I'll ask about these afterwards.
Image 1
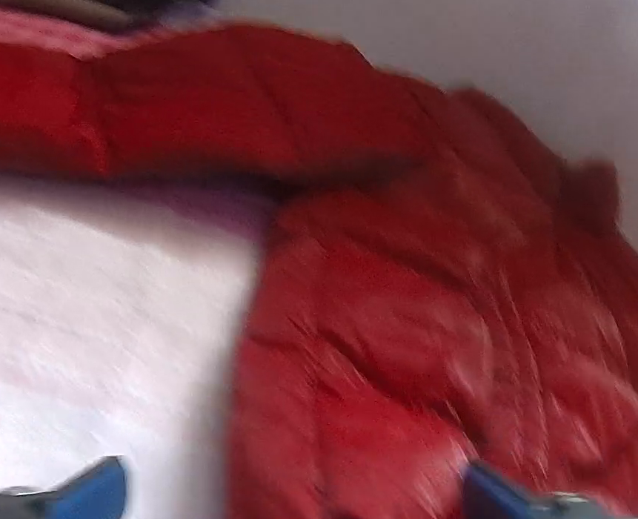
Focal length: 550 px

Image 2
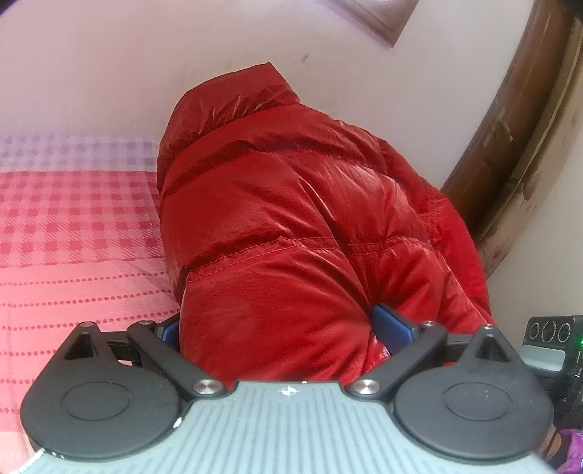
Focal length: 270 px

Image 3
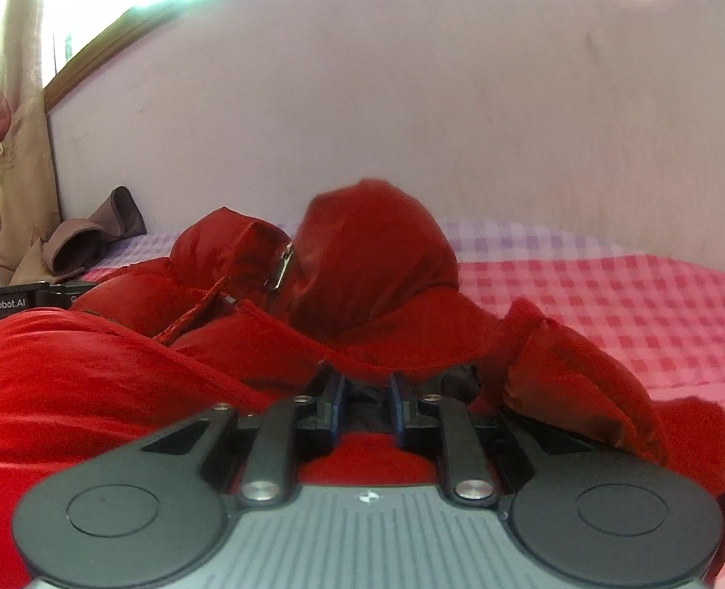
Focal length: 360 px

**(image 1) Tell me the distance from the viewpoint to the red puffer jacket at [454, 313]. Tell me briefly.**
About 259 mm.

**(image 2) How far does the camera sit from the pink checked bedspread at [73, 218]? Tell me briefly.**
Maybe 210 mm.

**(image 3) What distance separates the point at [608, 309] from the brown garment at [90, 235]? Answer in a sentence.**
I'd say 735 mm.

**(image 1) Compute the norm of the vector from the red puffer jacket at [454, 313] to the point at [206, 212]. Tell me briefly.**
About 131 mm apart.

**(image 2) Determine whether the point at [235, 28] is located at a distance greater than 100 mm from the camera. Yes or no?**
Yes

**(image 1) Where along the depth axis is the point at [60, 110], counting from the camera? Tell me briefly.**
Close to 245 mm.

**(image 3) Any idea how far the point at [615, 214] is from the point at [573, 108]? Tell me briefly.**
About 107 mm, straight-line.

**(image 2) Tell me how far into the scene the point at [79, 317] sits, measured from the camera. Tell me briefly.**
About 153 mm.

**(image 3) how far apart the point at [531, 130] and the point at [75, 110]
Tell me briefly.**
Around 783 mm.

